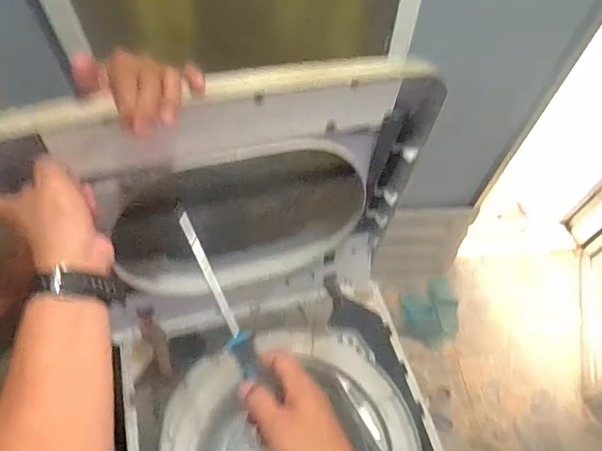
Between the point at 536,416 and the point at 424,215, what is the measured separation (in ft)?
2.723

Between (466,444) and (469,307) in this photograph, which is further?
(469,307)

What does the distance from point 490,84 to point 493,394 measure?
1.125 m

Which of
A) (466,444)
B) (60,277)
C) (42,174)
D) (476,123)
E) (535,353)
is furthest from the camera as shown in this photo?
(535,353)

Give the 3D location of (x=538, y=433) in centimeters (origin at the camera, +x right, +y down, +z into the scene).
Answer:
(83.2, 72.7, 149.5)

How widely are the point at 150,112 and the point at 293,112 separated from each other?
153mm

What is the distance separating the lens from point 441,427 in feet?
4.777

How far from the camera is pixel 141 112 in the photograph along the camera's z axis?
1.258ft

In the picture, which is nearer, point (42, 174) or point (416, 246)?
point (42, 174)

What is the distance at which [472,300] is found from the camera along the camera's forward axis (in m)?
1.759

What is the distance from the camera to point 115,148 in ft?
1.407

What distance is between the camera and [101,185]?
0.464 m

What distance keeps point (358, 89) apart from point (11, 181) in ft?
1.207

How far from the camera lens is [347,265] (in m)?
0.832

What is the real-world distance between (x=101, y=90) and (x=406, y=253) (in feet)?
4.451

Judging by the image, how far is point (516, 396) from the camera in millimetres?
1563

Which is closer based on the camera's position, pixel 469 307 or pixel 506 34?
pixel 506 34

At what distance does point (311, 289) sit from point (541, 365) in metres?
1.247

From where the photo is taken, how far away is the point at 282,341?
2.852 ft

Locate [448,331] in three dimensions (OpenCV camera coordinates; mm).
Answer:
(554, 400, 1612)

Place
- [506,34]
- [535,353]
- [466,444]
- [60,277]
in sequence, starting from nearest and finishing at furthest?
[60,277] < [506,34] < [466,444] < [535,353]

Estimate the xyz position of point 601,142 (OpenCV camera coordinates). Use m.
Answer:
(1.160, -0.320, 1.660)

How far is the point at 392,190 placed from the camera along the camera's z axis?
26.77 inches
